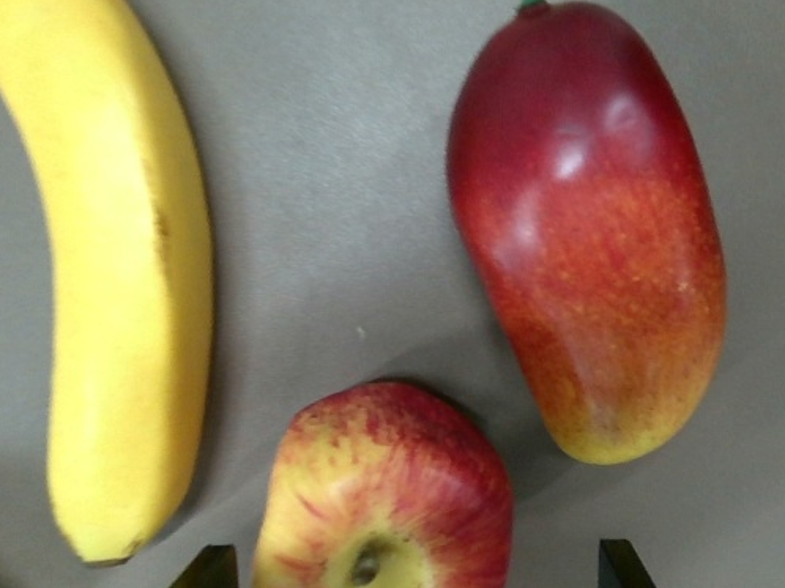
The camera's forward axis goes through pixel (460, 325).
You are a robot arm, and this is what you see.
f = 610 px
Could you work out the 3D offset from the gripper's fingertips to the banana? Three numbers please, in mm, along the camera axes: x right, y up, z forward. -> (-83, 125, -19)
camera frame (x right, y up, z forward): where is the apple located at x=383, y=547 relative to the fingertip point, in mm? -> (-8, 10, -21)
